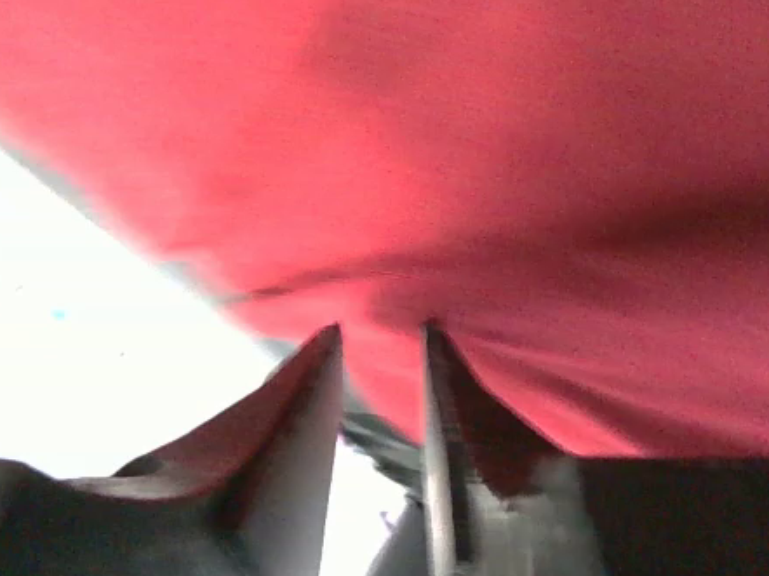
How far from the tips of my gripper is the cloth at <566, 54> (centimetres)? Roughly is fine. Answer: 9 centimeters.
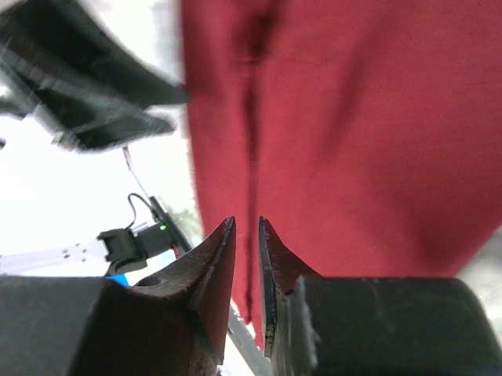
How far from the tips of my gripper is the cloth at <353, 117> (centimetres)? Roughly is fine. Answer: 7 centimeters.
